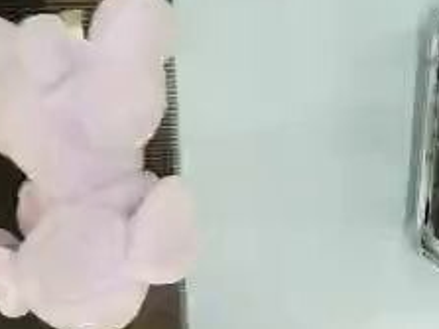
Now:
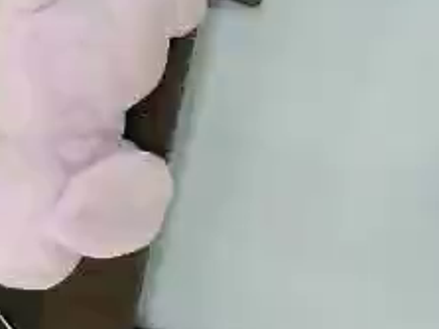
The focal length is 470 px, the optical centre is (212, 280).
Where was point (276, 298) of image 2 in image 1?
[269, 271]
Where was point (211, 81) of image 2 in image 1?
hidden
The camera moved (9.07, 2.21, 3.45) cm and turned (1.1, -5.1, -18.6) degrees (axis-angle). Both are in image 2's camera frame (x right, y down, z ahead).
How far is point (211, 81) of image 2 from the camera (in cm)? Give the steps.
In image 1: hidden, so can't triangulate
Depth ≈ 103.3 cm
